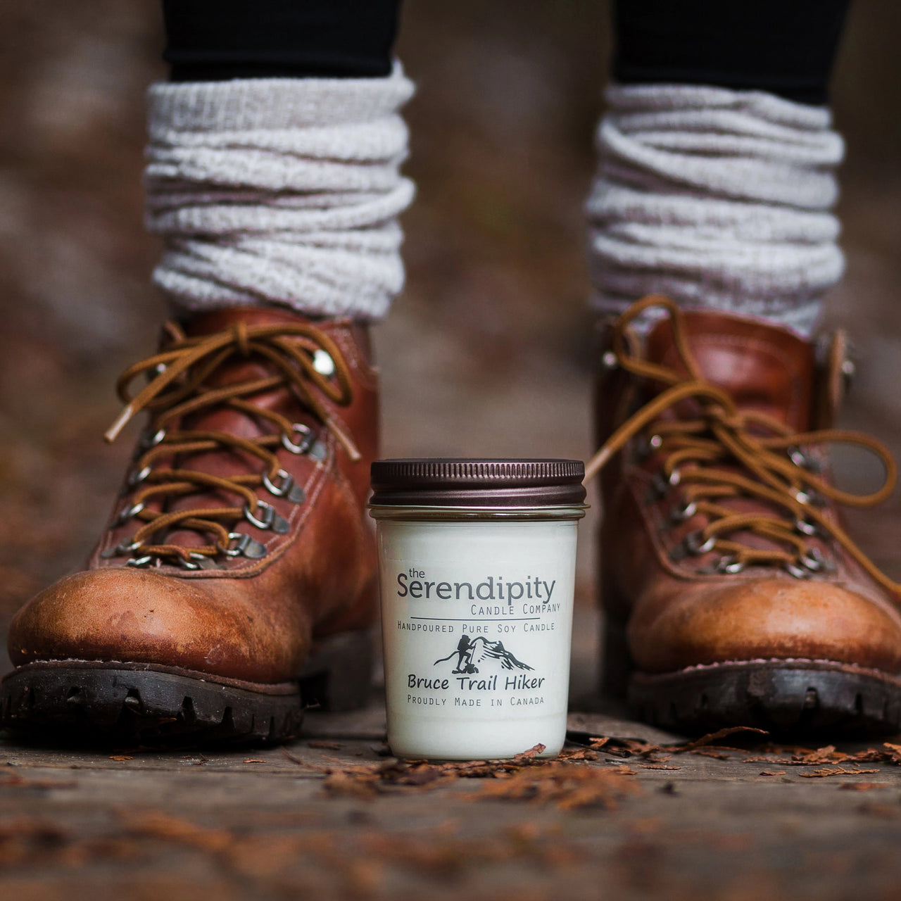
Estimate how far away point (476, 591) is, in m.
0.989
